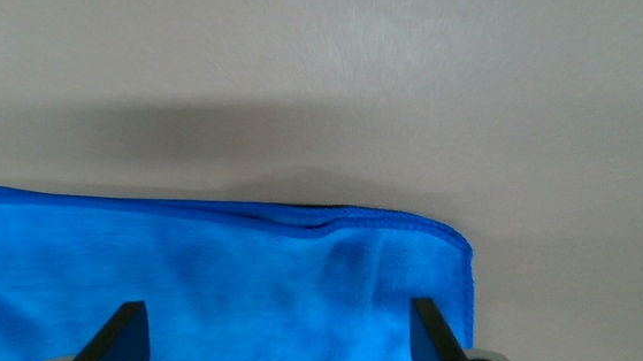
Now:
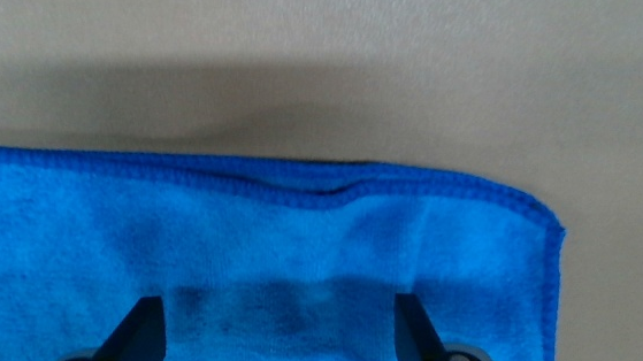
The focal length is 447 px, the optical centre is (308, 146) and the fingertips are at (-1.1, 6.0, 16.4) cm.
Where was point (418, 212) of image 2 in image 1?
[376, 239]
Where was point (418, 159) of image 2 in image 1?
[376, 203]
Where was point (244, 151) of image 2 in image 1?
[259, 198]
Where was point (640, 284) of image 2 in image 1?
[533, 288]
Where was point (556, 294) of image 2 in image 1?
[471, 295]
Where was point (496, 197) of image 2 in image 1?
[429, 229]
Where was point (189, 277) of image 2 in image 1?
[220, 285]
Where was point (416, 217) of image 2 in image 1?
[375, 243]
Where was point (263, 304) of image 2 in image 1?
[270, 305]
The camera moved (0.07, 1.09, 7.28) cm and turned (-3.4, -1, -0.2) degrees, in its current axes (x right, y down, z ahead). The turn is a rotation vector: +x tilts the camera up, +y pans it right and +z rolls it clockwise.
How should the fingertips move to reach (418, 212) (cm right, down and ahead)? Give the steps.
Match in image 1: (376, 239)
Lens distortion: small
Corrected for the turn = (376, 239) rotated by (3.4, 1, 0.2) degrees = (383, 212)
Disparity in x = 383 - 418 = -35 px
Pixels from centre = 383 - 308 = 75 px
Depth = (focal length * move right - pixels from centre * move ahead) / disparity = (447 * 0.07 - 75 * 7.28) / (-35) = (31.29 - 546) / (-35) = -514.71 / (-35) = 14.7 cm
Right of the camera = (x - centre x) * depth / focal length = (418 - 308) * 14.7 / 447 = 3.6 cm
Down from the camera = (y - centre y) * depth / focal length = (212 - 146) * 14.7 / 447 = 2.2 cm
Offset = (right, down, depth) - fingertips = (3.6, 2.2, 14.7) - (-1.1, 6.0, 16.4) = (4.7, -3.8, -1.7) cm
Between the fingers? no
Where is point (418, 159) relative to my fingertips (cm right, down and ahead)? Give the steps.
Match in image 1: (376, 203)
Lens distortion: small
Corrected for the turn = (376, 203) rotated by (3.4, 1, 0.2) degrees = (383, 177)
Disparity in x = 383 - 418 = -35 px
Pixels from centre = 383 - 308 = 75 px
Depth = (focal length * move right - pixels from centre * move ahead) / disparity = (447 * 0.07 - 75 * 7.28) / (-35) = (31.29 - 546) / (-35) = -514.71 / (-35) = 14.7 cm
Right of the camera = (x - centre x) * depth / focal length = (418 - 308) * 14.7 / 447 = 3.6 cm
Down from the camera = (y - centre y) * depth / focal length = (159 - 146) * 14.7 / 447 = 0.4 cm
Offset = (right, down, depth) - fingertips = (3.6, 0.4, 14.7) - (-1.1, 6.0, 16.4) = (4.7, -5.6, -1.7) cm
Between the fingers? no
